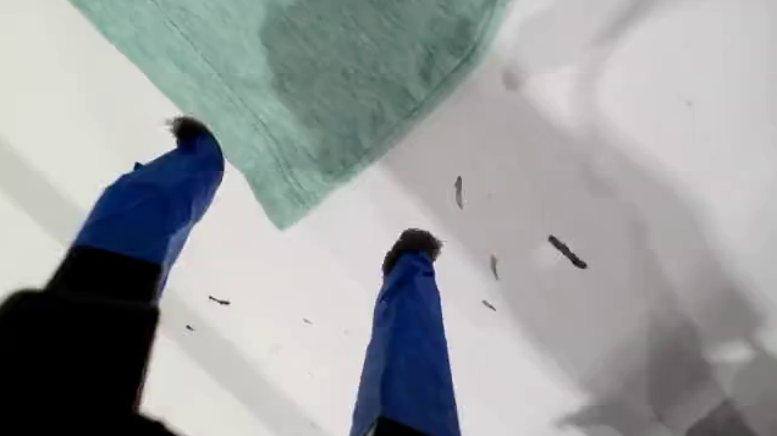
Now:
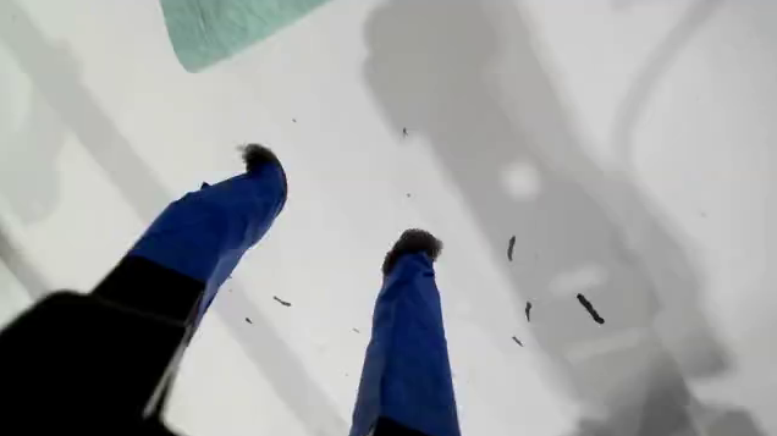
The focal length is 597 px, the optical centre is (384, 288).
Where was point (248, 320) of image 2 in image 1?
[189, 327]
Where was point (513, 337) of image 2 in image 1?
[484, 302]
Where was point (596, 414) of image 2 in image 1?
[597, 382]
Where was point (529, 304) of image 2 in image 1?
[494, 259]
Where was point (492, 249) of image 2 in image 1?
[439, 202]
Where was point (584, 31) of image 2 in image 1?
out of view
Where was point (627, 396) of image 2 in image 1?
[629, 355]
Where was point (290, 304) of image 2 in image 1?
[228, 302]
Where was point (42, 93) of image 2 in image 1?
out of view
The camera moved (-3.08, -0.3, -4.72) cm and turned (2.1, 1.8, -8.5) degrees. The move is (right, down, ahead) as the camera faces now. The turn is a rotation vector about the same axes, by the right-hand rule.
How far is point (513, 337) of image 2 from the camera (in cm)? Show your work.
Match in image 1: (484, 302)
Lens distortion: small
Without the rotation = (484, 302) rotated by (-2.1, -1.8, 8.5) degrees = (460, 337)
Shift in x = 460 - 513 = -53 px
Pixels from centre = 460 - 384 = 76 px
Depth = (focal length * move right - pixels from centre * move ahead) / shift = (597 * (-3.08) - 76 * (-4.72)) / (-53) = (-1838.76 - (-358.72)) / (-53) = -1480.04 / (-53) = 27.9 cm
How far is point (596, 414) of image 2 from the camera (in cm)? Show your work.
Match in image 1: (597, 382)
Lens distortion: small
Without the rotation = (597, 382) rotated by (-2.1, -1.8, 8.5) degrees = (560, 432)
Shift in x = 560 - 596 = -36 px
Pixels from centre = 560 - 384 = 176 px
Depth = (focal length * move right - pixels from centre * move ahead) / shift = (597 * (-3.08) - 176 * (-4.72)) / (-36) = (-1838.76 - (-830.72)) / (-36) = -1008.04 / (-36) = 28.0 cm
